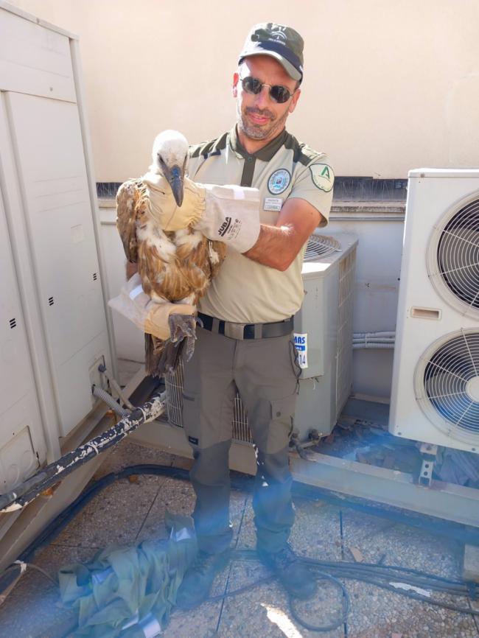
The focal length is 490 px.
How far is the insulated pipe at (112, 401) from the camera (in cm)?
236.1
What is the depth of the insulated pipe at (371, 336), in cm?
303.3
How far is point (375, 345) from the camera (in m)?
3.023
